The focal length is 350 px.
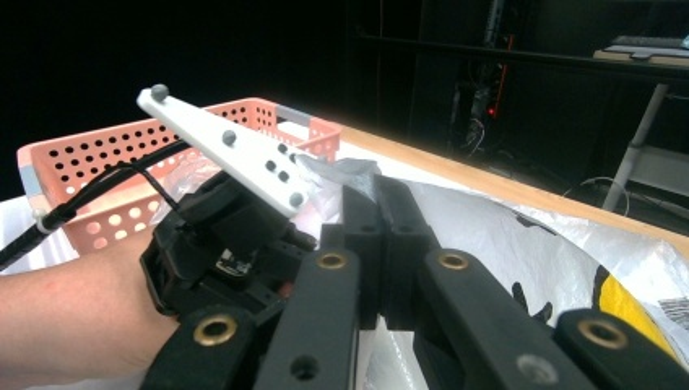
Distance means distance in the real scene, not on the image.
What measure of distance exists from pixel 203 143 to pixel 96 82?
3.013 ft

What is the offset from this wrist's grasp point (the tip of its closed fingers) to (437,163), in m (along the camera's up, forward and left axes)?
(0.056, 0.439, -0.138)

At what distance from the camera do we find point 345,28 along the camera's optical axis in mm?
1380

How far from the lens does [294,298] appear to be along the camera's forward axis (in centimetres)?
6.1

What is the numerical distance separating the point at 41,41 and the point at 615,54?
1.398 metres

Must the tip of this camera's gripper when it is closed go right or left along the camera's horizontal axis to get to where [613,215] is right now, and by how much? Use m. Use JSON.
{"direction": "right", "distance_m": 0.323}

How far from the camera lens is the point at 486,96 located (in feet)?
6.145

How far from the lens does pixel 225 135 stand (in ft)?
0.475

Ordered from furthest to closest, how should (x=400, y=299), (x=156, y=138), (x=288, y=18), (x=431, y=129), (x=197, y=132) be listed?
(x=431, y=129) → (x=288, y=18) → (x=156, y=138) → (x=197, y=132) → (x=400, y=299)

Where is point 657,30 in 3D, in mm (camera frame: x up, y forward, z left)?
(635, 1355, -1207)

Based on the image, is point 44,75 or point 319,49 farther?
point 319,49

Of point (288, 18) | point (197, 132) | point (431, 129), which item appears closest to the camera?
point (197, 132)

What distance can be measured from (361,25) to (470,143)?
0.923 m

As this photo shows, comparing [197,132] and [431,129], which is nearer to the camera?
[197,132]

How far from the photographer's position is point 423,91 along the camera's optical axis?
1646mm

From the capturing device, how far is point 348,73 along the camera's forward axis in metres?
1.427

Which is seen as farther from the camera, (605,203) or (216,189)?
(605,203)

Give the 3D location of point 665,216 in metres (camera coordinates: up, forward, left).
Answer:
(-0.096, 1.511, -1.385)

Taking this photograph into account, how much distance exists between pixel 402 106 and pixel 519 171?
2.330 ft

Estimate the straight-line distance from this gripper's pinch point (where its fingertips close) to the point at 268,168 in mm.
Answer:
62

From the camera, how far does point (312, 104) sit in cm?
141.5

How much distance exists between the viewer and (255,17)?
3.714 feet

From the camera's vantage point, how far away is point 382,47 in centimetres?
131.0

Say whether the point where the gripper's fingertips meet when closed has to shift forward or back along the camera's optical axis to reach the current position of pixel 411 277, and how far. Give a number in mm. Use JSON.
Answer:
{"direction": "back", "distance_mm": 32}

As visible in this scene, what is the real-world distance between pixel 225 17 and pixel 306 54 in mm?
343

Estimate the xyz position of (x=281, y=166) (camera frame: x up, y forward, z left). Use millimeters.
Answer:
(12, 154, 27)

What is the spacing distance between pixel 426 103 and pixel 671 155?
0.935 m
